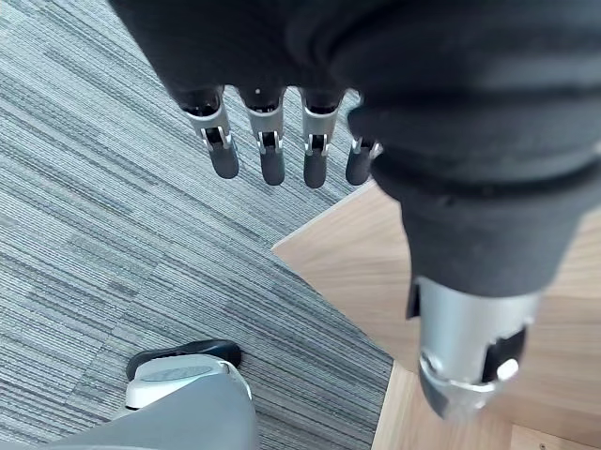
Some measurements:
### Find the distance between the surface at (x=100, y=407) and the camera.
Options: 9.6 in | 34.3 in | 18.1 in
18.1 in

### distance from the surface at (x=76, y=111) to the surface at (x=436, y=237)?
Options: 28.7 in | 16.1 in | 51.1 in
28.7 in

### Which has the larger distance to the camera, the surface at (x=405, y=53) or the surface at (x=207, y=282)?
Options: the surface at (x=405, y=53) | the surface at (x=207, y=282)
the surface at (x=207, y=282)

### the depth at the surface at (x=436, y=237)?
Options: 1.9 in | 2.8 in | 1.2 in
1.9 in

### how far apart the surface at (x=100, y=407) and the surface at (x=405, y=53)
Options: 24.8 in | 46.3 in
24.8 in

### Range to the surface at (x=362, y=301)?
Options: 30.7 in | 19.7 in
19.7 in

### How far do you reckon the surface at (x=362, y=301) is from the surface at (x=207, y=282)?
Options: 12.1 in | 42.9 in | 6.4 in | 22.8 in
12.1 in

